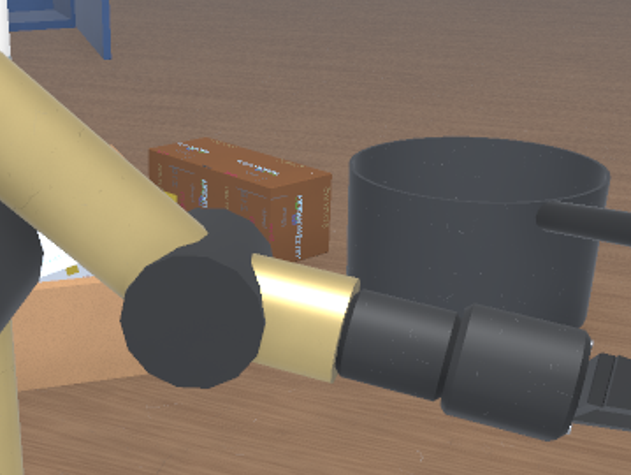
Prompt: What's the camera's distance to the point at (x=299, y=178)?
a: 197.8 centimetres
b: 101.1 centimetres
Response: b

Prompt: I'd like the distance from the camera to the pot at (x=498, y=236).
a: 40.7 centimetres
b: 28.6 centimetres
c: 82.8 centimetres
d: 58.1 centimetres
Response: c

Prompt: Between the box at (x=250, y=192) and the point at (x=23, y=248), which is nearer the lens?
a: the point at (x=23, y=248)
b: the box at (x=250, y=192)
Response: a

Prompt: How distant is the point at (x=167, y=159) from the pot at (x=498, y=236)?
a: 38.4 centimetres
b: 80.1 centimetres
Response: a

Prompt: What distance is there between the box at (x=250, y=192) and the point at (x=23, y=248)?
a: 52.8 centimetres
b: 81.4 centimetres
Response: a

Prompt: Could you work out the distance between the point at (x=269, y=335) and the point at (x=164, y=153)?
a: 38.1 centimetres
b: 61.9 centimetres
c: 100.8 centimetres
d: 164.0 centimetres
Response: b

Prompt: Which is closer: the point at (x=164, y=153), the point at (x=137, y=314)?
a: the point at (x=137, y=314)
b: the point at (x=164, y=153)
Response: a

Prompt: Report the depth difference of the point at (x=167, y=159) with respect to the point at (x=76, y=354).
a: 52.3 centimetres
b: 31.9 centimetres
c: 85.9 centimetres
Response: b

